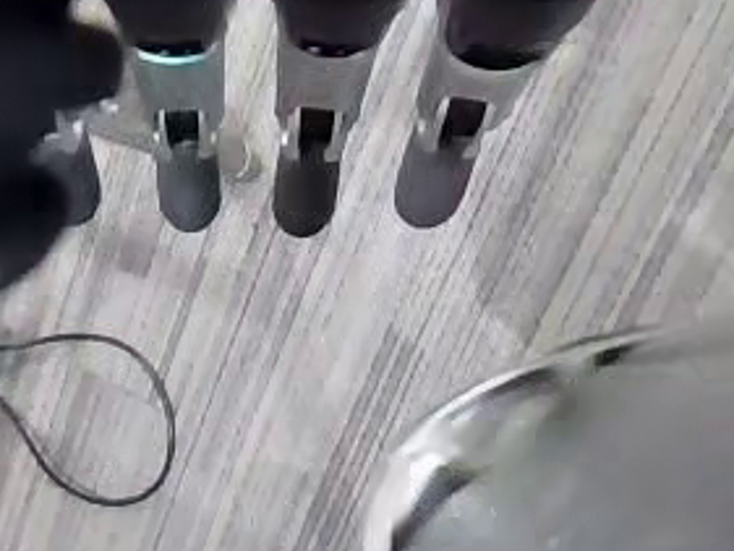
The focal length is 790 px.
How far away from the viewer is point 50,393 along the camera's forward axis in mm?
717

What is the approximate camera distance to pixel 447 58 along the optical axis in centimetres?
12.5

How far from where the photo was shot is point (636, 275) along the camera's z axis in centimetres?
60.0

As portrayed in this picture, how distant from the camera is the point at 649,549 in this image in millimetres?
204

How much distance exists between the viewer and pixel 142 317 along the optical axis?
2.283 ft

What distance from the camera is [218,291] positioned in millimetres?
679

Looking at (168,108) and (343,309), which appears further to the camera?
(343,309)

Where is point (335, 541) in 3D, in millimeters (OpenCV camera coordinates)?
(-24, 221, 650)

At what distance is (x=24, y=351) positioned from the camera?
72.5cm

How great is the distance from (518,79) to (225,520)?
24.07 inches

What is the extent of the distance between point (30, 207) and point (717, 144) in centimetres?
59.0

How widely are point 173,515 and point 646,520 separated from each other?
1.813 ft

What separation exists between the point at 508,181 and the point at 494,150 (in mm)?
25

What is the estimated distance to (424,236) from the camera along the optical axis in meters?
0.636

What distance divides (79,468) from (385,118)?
41.8 cm

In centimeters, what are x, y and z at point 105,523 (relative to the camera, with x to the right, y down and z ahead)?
(-24.2, 23.4, 69.7)

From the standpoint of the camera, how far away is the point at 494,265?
624mm

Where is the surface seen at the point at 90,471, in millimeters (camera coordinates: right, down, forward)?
(-259, 185, 704)

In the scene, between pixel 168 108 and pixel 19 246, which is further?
pixel 168 108

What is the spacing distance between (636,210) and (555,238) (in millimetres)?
52

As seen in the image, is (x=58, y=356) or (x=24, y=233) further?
(x=58, y=356)

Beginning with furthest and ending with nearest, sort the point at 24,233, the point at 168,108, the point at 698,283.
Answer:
the point at 698,283, the point at 168,108, the point at 24,233

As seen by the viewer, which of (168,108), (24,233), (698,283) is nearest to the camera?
(24,233)
